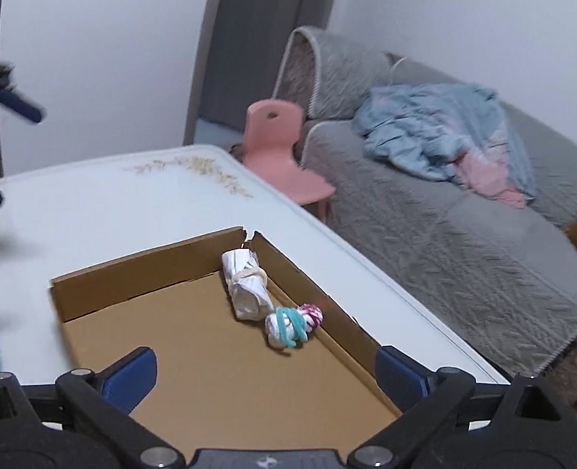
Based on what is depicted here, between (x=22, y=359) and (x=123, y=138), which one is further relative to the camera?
(x=123, y=138)

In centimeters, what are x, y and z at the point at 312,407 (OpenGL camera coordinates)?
(2.4, -16.1, -31.0)

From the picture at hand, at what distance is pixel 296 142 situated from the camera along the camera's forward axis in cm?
132.7

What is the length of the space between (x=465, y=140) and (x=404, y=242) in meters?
0.45

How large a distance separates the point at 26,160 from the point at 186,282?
3.788 ft

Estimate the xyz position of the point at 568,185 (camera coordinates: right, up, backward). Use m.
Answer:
(1.110, 0.225, -1.105)

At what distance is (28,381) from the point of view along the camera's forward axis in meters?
0.25

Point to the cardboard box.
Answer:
[219,374]

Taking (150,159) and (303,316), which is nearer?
(303,316)

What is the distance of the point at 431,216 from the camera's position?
1053mm

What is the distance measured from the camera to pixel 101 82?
1.16 meters

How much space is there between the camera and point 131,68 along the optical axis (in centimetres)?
120.7

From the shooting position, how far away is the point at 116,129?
4.299 ft

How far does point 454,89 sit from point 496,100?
7.60 inches

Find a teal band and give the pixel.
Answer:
[295, 321]

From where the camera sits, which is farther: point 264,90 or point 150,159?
point 264,90

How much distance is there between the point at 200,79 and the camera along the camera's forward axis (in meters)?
1.45

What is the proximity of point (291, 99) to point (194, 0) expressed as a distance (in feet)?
1.94

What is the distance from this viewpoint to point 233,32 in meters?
1.69
